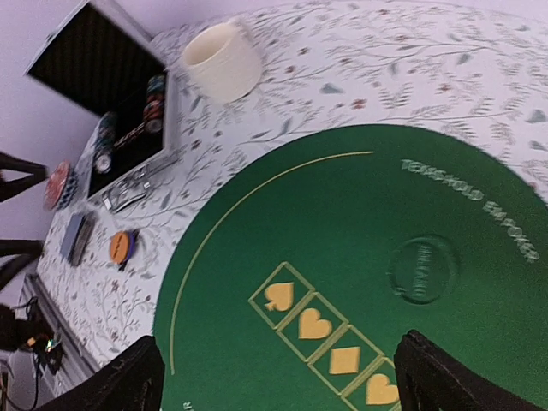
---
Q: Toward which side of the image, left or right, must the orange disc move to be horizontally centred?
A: right
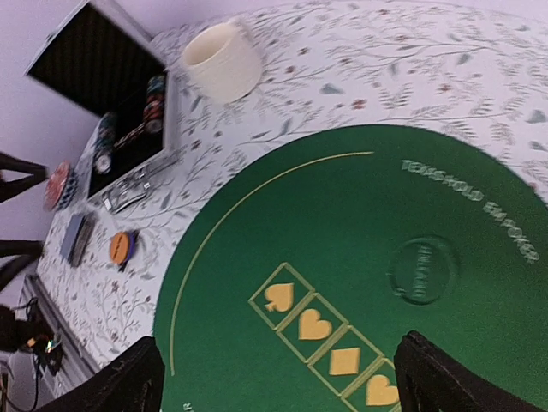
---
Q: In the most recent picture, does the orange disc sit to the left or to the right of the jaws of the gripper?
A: left
